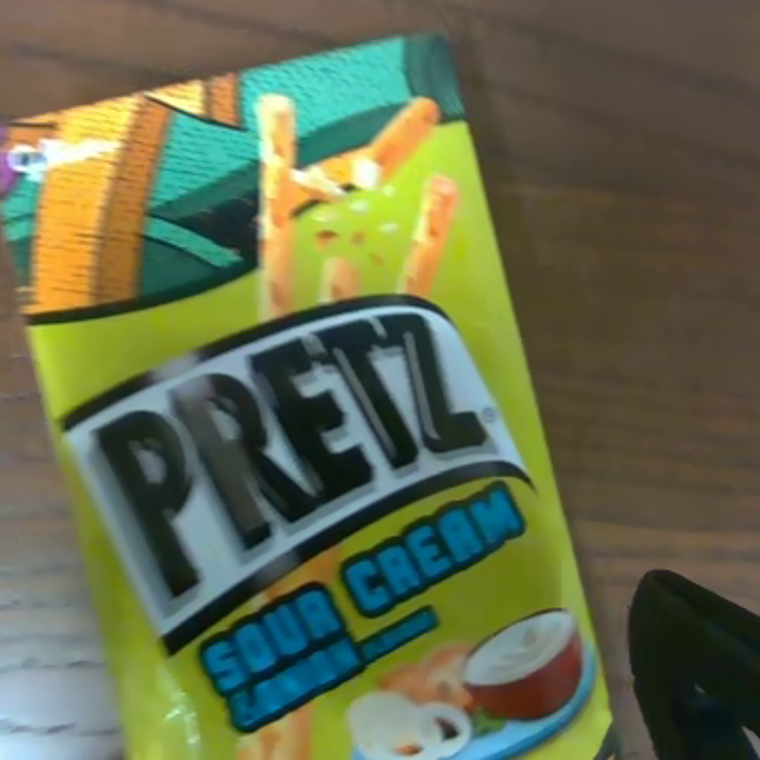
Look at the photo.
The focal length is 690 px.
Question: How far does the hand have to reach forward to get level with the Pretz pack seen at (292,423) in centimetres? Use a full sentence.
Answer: Projected onto the approach axis, the distance from the fingertips to the Pretz pack seen at (292,423) comes to 2 cm.

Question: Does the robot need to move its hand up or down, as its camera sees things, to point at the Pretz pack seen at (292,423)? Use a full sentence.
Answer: In the gripper's camera frame, the direction toward the Pretz pack seen at (292,423) is up.

